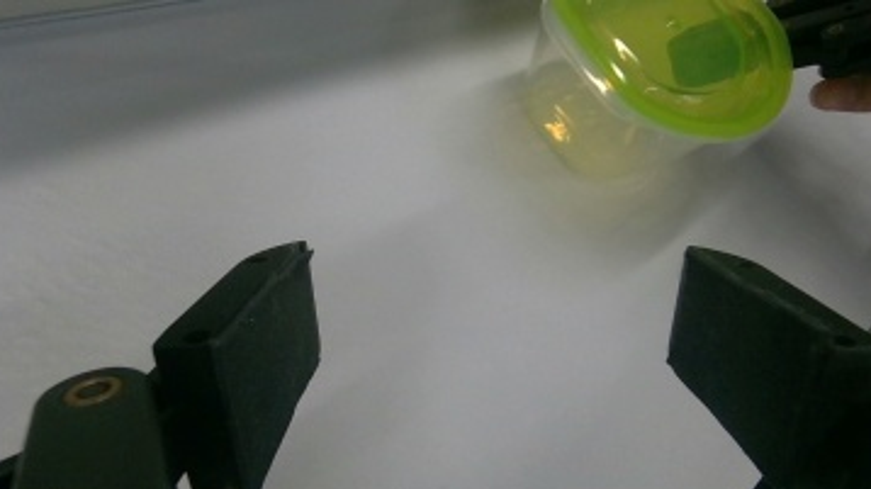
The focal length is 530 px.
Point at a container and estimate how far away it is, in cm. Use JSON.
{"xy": [626, 105], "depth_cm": 17.5}
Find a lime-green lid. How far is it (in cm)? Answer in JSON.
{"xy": [684, 62], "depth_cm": 20.3}
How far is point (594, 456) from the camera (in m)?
0.188
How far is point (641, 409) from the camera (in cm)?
20.4
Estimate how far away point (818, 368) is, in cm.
7.4
